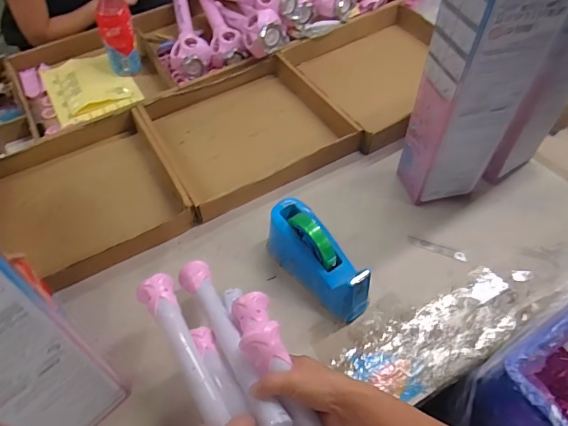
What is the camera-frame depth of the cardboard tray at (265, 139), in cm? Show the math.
Opposite edges: (170, 167), (322, 96)
True span across the line of sight ≈ 37.0 cm
Span in pixels = sqrt((322 - 170)^2 + (167 - 96)^2) = 168 px
Focal length ≈ 400 px
Depth = focal length * true span / span in pixels = 400 * 37.0 / 168 = 88.1 cm
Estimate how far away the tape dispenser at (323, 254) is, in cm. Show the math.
Opposite edges: (271, 210), (366, 308)
True span across the line of sight ≈ 22.1 cm
Span in pixels = sqrt((366 - 271)^2 + (308 - 210)^2) = 136 px
Depth = focal length * true span / span in pixels = 400 * 22.1 / 136 = 65.0 cm
